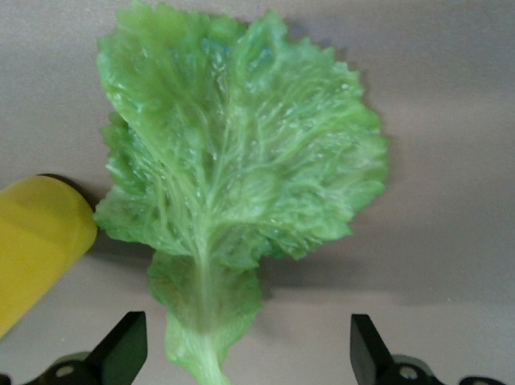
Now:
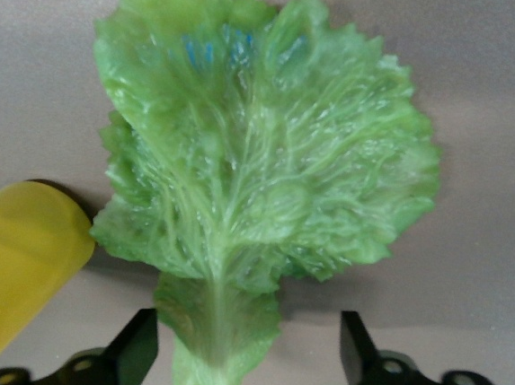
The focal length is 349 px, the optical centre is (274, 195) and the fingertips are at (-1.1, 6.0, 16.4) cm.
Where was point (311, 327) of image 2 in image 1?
[292, 304]
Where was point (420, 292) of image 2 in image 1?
[384, 268]
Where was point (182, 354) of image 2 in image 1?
[173, 326]
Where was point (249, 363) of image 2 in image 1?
[234, 335]
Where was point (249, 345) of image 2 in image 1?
[234, 318]
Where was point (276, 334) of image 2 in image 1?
[258, 309]
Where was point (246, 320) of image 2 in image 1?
[231, 294]
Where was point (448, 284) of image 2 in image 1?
[408, 261]
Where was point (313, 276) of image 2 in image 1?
[289, 256]
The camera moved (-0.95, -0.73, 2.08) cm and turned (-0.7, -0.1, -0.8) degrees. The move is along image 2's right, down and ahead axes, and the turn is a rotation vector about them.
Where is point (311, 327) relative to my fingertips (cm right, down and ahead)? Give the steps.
Match in image 1: (292, 304)
Lens distortion: small
Corrected for the turn = (292, 304) rotated by (0.7, 0.1, 0.8) degrees = (291, 300)
Disparity in y = 300 − 327 = -27 px
Pixels from centre = 300 − 195 = 105 px
Depth = (focal length × move down − pixels from centre × move ahead) ÷ disparity = (349 × (-0.73) − 105 × 2.08) ÷ (-27) = (-254.77 − 218.4) ÷ (-27) = -473.17 ÷ (-27) = 17.5 cm
Right of the camera = (x − centre x) × depth ÷ focal length = (311 − 274) × 17.5 ÷ 349 = 1.9 cm
Down from the camera = (y − centre y) × depth ÷ focal length = (327 − 195) × 17.5 ÷ 349 = 6.6 cm
Offset = (right, down, depth) − fingertips = (1.9, 6.6, 17.5) − (-1.1, 6.0, 16.4) = (3.0, 0.6, 1.1) cm
Would closing now pinch that exact spot? maybe
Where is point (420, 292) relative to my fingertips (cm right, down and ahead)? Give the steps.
Match in image 1: (384, 268)
Lens distortion: small
Corrected for the turn = (384, 268) rotated by (0.7, 0.1, 0.8) degrees = (383, 265)
Disparity in x = 383 − 420 = -37 px
Pixels from centre = 383 − 274 = 109 px
Depth = (focal length × move right − pixels from centre × move ahead) ÷ disparity = (349 × (-0.95) − 109 × 2.08) ÷ (-37) = (-331.55 − 226.72) ÷ (-37) = -558.27 ÷ (-37) = 15.1 cm
Right of the camera = (x − centre x) × depth ÷ focal length = (420 − 274) × 15.1 ÷ 349 = 6.3 cm
Down from the camera = (y − centre y) × depth ÷ focal length = (292 − 195) × 15.1 ÷ 349 = 4.2 cm
Offset = (right, down, depth) − fingertips = (6.3, 4.2, 15.1) − (-1.1, 6.0, 16.4) = (7.4, -1.8, -1.3) cm
Would closing now pinch that exact spot? no
